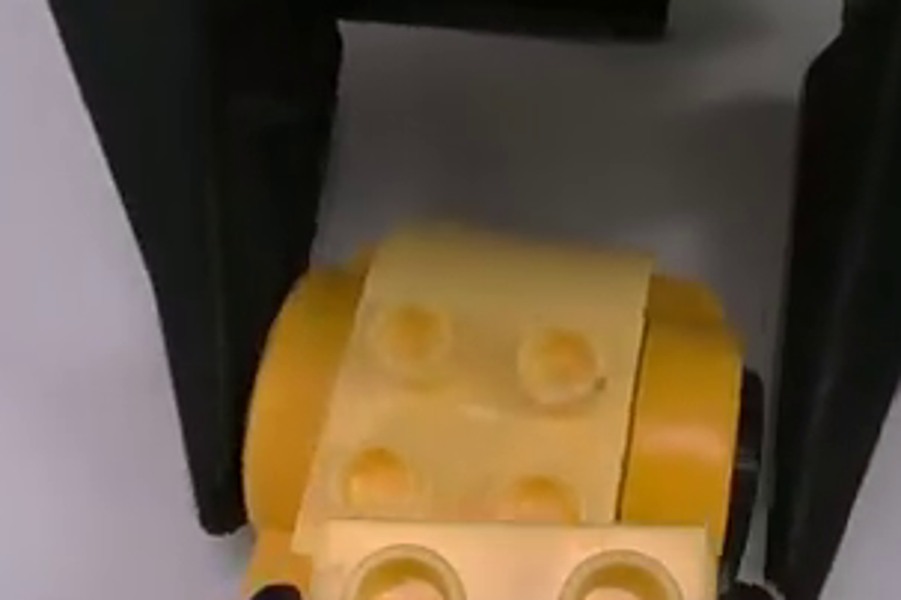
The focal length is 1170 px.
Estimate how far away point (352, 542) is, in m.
0.094
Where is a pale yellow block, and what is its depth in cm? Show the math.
Position in the image: (489, 369)
Edges: (338, 381), (629, 425)
Apparent span = sqrt((629 - 338)^2 + (425 - 381)^2) = 294 px
Actual span: about 3.1 cm
Depth = focal length * actual span / apparent span = 1170 * 3.1 / 294 = 12.3 cm
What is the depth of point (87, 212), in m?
0.186
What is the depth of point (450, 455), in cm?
11.9
